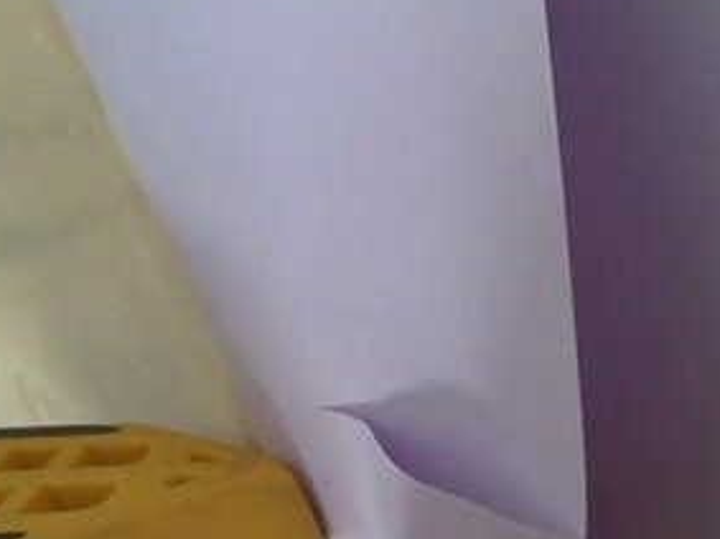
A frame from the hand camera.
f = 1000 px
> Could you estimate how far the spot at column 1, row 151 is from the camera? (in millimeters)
About 198 millimeters.
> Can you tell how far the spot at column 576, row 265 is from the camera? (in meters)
The spot at column 576, row 265 sits about 0.082 meters away.
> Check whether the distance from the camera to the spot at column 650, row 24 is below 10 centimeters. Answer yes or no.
Yes.
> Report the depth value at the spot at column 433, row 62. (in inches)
Close to 3.5 inches.
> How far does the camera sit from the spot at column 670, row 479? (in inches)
3.2 inches.
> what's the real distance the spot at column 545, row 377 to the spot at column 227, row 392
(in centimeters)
Close to 7.2 centimeters.
